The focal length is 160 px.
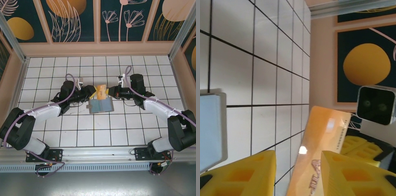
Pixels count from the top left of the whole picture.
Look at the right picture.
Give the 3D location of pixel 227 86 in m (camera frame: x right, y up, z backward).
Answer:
(-0.112, 0.018, -0.254)

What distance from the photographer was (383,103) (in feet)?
0.593

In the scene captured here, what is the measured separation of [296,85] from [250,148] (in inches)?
11.09

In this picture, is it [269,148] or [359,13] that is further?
[359,13]

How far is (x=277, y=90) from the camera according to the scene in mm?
414

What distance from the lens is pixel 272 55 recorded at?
0.389 metres

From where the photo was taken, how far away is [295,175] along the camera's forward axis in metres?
0.108

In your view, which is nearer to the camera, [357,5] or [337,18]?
[357,5]

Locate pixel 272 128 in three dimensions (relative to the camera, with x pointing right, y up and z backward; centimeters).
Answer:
(-6.2, -7.3, -39.0)

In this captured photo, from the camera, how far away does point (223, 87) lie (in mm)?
245

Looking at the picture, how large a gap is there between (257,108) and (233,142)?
8.6 centimetres

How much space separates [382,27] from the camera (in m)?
0.653

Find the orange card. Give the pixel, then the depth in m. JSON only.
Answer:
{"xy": [323, 143], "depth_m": 0.111}

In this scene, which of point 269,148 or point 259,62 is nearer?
point 259,62

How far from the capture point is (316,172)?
112 millimetres

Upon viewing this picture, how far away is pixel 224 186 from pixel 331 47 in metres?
0.725

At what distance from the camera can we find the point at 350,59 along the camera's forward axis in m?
0.687

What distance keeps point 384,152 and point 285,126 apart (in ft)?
1.082
